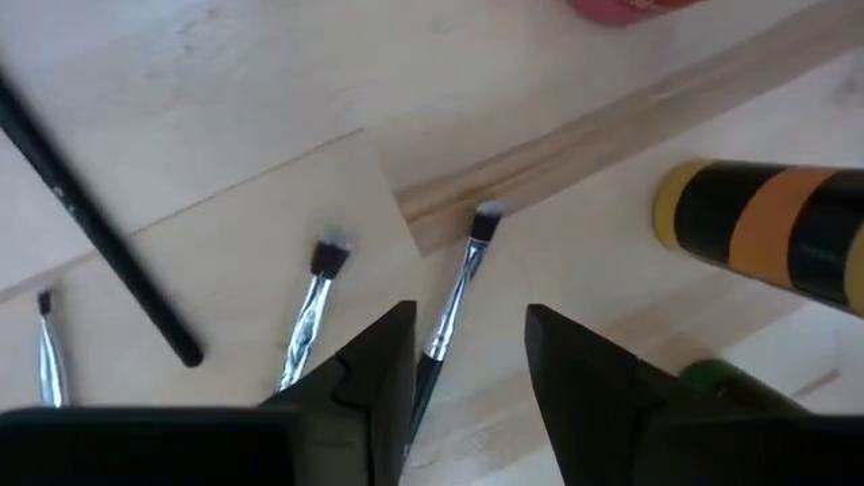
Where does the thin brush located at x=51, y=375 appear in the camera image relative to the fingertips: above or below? below
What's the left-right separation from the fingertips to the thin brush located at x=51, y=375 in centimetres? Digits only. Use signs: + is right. -12.0
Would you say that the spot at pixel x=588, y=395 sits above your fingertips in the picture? no
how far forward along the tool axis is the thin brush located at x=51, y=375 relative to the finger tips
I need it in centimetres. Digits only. 0.9
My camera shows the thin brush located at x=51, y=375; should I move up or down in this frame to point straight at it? down
